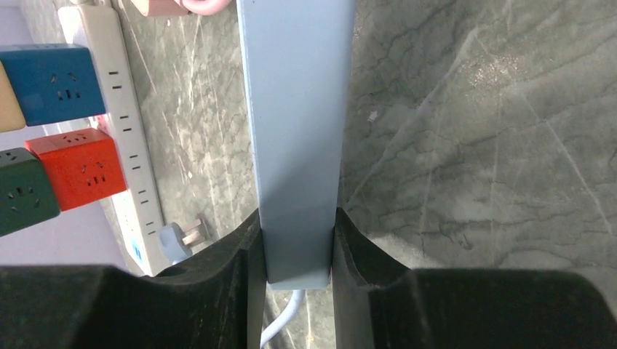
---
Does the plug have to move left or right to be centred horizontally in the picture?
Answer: right
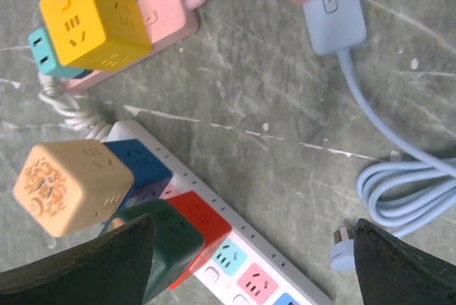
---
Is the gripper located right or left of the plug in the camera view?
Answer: left
